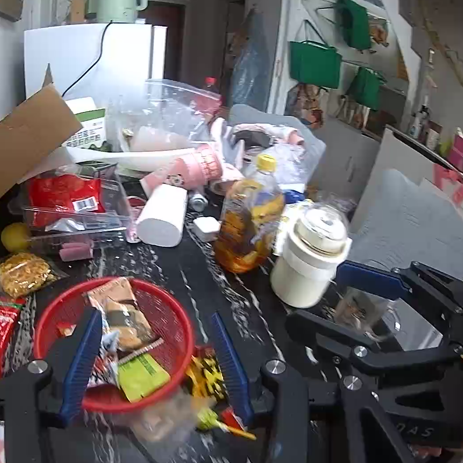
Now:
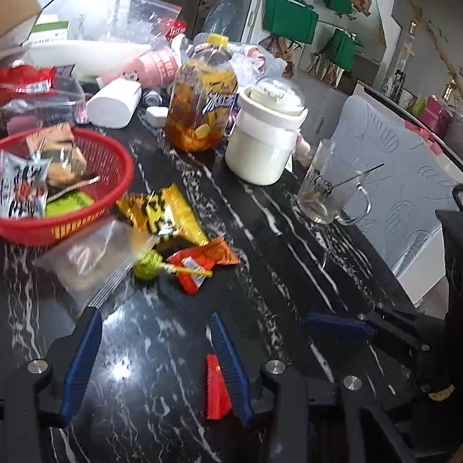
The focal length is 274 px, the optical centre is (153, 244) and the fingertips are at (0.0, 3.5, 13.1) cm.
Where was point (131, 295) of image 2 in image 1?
[191, 440]
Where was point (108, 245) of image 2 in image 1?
[175, 414]
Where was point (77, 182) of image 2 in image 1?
[143, 346]
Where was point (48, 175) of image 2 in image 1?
[117, 342]
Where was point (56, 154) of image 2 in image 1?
[120, 315]
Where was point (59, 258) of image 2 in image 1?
[133, 418]
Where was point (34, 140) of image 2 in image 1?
[97, 298]
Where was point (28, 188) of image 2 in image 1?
[101, 361]
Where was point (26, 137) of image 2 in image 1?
[88, 291]
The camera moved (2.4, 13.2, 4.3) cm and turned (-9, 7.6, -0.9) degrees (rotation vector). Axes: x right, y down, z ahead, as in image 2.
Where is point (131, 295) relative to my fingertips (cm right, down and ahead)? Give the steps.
In image 1: (191, 440)
Lens distortion: too large to triangulate
Depth by eye ≈ 23.3 cm
Right of the camera = (x - centre x) * depth / focal length = (131 - 153) * 23.3 / 274 = -1.9 cm
Down from the camera = (y - centre y) * depth / focal length = (295 - 244) * 23.3 / 274 = 4.3 cm
Offset = (right, down, depth) - fingertips = (-1.9, 4.3, 23.3) - (0.0, 3.5, 13.1) = (-1.9, 0.8, 10.2) cm
Between the fingers? no
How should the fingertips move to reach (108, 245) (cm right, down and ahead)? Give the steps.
In image 1: (175, 414)
Lens distortion: too large to triangulate
Depth by eye ≈ 22.0 cm
Right of the camera = (x - centre x) * depth / focal length = (108 - 153) * 22.0 / 274 = -3.6 cm
Down from the camera = (y - centre y) * depth / focal length = (245 - 244) * 22.0 / 274 = 0.1 cm
Offset = (right, down, depth) - fingertips = (-3.6, 0.1, 22.0) - (0.0, 3.5, 13.1) = (-3.6, -3.4, 8.9) cm
Between the fingers? no
